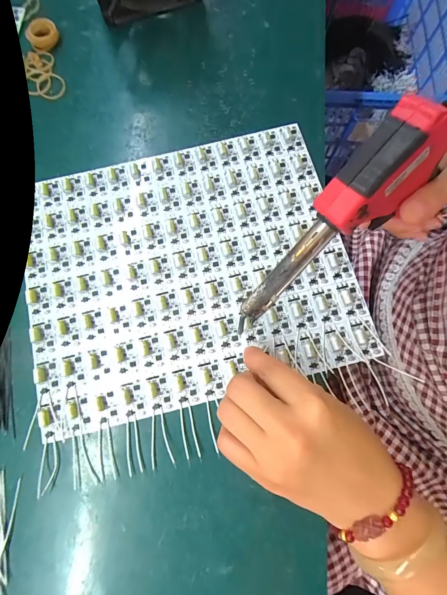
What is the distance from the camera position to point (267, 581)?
0.23m

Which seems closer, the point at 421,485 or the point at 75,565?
the point at 75,565

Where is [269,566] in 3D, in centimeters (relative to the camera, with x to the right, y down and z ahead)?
(3.4, 20.0, 23.1)

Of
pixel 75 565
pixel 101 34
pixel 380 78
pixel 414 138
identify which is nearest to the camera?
pixel 414 138

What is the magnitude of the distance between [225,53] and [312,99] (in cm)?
11.7

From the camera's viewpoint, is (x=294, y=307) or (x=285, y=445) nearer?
(x=285, y=445)

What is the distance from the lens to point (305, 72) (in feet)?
1.12

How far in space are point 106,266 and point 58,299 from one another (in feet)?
0.17

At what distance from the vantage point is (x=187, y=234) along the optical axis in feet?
0.97

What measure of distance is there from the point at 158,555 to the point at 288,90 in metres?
0.45

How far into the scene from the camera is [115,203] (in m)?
0.30

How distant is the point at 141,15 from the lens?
36.4 cm

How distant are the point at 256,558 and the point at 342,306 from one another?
0.21 meters

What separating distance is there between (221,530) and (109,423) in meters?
0.12

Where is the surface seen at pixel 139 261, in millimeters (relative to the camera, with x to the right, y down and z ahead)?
(-78, -34, 288)

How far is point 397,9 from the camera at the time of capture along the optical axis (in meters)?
1.07

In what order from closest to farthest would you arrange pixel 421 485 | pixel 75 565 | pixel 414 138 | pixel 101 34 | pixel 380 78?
pixel 414 138 → pixel 75 565 → pixel 421 485 → pixel 101 34 → pixel 380 78

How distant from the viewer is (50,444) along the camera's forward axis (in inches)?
9.95

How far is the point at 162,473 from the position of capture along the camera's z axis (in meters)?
0.25

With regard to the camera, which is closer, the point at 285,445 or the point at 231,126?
the point at 285,445

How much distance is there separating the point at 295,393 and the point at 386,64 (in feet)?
4.20

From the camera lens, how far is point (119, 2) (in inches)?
13.78

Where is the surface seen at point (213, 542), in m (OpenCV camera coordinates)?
(-0.008, 0.185, 0.234)
